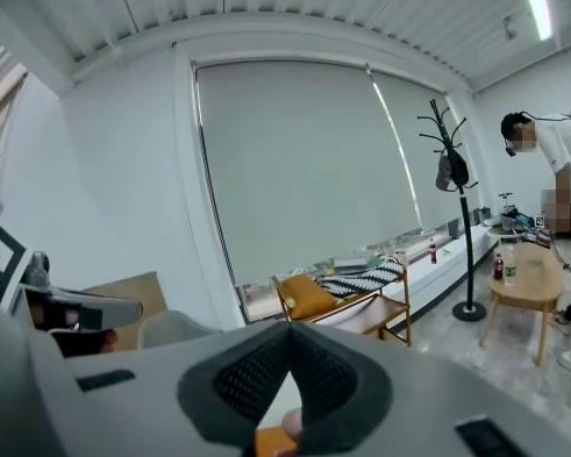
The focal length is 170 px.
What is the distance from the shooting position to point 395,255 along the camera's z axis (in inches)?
48.67

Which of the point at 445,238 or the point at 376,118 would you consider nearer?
the point at 376,118

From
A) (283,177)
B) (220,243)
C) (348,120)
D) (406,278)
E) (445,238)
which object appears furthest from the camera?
(445,238)

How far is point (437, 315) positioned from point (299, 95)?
2.20m

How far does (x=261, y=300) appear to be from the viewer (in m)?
1.27

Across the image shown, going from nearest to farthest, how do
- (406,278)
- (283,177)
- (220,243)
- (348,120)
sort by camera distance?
1. (406,278)
2. (220,243)
3. (283,177)
4. (348,120)

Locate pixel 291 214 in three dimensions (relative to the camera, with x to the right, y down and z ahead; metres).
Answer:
(0.039, -0.095, 1.184)

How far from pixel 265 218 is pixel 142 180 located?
0.78 m

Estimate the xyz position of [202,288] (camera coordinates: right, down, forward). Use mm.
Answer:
(-451, 326, 877)

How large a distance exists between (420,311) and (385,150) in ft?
4.85

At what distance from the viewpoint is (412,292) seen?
3.902ft

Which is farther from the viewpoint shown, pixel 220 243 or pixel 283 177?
pixel 283 177

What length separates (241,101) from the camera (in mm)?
1138

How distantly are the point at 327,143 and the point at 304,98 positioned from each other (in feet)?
1.44

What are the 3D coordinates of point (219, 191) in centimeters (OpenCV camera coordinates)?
(-42.5, -24.1, 108.6)

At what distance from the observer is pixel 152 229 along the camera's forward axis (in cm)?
83.6

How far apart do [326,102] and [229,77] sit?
808 millimetres

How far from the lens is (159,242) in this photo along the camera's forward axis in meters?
0.84

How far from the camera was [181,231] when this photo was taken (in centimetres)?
87.2

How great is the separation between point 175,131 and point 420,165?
7.028 feet

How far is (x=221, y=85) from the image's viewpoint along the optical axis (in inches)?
43.69

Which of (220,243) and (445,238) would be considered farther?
(445,238)

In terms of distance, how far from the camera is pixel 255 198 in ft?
3.72
